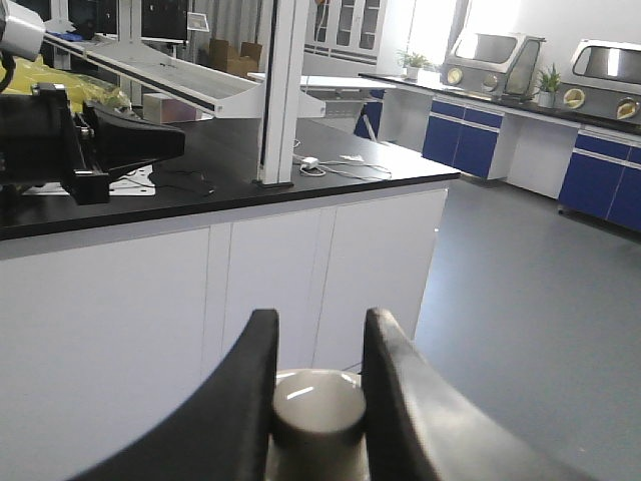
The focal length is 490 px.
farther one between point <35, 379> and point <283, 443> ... Point <35, 379>
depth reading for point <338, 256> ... 1483 millimetres
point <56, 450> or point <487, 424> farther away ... Point <56, 450>
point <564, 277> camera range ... 2897 millimetres
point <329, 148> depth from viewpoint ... 1797 millimetres
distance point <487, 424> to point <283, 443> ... 39 millimetres
